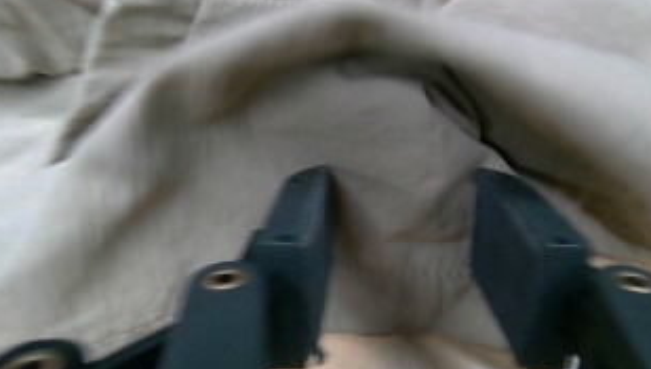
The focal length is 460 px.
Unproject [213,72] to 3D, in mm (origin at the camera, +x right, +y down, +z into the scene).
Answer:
(-28, -28, 118)

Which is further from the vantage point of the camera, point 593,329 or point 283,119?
point 283,119

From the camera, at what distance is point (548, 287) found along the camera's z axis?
0.234 feet

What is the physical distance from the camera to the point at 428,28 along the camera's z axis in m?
0.107

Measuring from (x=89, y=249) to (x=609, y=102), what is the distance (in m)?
0.132

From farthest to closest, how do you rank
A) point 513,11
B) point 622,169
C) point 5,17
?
1. point 5,17
2. point 513,11
3. point 622,169

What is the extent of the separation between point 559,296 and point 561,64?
0.054 meters

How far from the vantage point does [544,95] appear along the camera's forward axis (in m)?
0.097

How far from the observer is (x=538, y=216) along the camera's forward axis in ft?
0.265

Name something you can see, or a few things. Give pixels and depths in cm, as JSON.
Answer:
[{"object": "garment", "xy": [382, 98], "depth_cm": 11.3}]

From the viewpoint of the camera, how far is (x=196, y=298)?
68 millimetres

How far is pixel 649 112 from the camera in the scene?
0.300 feet

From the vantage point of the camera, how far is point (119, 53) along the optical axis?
0.585 ft

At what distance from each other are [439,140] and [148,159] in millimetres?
77

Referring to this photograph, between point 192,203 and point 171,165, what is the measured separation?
12mm

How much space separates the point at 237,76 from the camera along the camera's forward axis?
0.120 meters

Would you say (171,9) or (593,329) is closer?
(593,329)

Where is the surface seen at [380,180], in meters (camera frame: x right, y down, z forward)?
(0.014, -0.001, 0.114)
